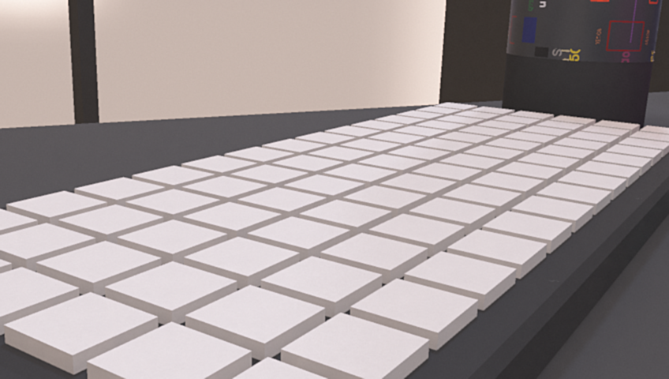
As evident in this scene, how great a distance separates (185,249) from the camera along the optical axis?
146 millimetres

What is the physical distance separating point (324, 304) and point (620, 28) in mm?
290

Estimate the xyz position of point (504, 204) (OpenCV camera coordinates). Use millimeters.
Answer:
(43, 4, 188)

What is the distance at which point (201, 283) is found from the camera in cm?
12.9

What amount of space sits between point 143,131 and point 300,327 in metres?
0.261

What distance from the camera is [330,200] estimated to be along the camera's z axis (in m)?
0.190

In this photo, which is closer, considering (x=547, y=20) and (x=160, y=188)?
(x=160, y=188)

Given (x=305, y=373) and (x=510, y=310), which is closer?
(x=305, y=373)

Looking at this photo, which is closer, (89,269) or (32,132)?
(89,269)

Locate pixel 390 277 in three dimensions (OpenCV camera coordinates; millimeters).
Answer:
(11, 17, 140)

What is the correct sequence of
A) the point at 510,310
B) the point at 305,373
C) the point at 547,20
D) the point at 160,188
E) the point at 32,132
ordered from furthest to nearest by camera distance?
the point at 547,20 > the point at 32,132 > the point at 160,188 > the point at 510,310 > the point at 305,373

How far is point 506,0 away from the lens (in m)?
1.324

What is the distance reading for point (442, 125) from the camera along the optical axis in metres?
0.300

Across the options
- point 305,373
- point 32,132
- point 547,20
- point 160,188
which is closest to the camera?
point 305,373

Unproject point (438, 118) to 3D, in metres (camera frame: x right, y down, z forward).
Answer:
(0.046, -0.032, 0.326)

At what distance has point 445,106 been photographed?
1.162 ft

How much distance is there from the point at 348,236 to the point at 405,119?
0.159 m

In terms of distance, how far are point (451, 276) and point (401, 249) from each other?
17 mm

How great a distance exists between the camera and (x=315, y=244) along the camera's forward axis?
15.2 cm

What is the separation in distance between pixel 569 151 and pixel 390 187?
0.089m

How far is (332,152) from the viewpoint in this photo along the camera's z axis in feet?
0.791

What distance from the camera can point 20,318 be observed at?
0.117 meters

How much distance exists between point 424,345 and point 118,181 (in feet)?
0.375
